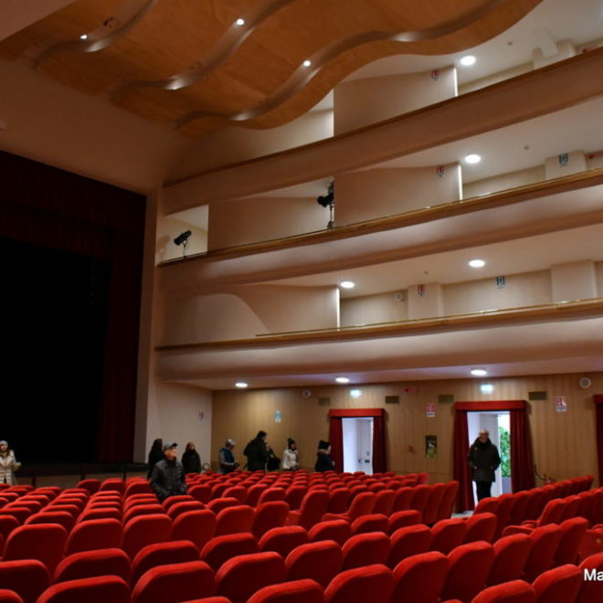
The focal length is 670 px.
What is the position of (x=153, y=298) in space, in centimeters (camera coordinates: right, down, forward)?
(-399, -9, 1792)

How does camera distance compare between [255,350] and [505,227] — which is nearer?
[505,227]

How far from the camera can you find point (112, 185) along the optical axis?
17797mm

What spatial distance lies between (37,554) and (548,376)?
455 inches

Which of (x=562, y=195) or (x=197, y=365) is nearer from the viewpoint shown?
(x=562, y=195)

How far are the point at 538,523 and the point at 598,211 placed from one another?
7099 mm

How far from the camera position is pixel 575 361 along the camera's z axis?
12.2 m

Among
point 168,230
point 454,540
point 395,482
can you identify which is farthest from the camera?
point 168,230

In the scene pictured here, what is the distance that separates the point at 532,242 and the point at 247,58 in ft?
23.3

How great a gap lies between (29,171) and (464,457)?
12.0 m

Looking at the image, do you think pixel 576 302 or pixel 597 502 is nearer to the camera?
pixel 597 502

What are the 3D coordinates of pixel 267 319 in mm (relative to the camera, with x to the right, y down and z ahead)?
(-899, 467, 17500)

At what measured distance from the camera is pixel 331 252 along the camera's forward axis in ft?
50.0

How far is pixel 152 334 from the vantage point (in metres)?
17.8

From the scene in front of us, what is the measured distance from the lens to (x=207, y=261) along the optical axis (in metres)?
17.3

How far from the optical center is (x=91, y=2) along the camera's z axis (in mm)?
12141

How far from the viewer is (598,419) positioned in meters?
12.9

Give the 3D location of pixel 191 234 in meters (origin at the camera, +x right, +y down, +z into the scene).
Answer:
(-3.19, -1.95, 19.34)

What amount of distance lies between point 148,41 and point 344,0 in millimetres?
4038

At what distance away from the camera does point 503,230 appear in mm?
12688

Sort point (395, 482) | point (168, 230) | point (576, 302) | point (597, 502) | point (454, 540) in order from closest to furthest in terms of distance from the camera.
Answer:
point (454, 540), point (597, 502), point (395, 482), point (576, 302), point (168, 230)

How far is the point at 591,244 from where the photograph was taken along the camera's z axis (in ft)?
42.6

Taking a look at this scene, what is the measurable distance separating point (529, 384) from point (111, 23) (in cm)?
1107
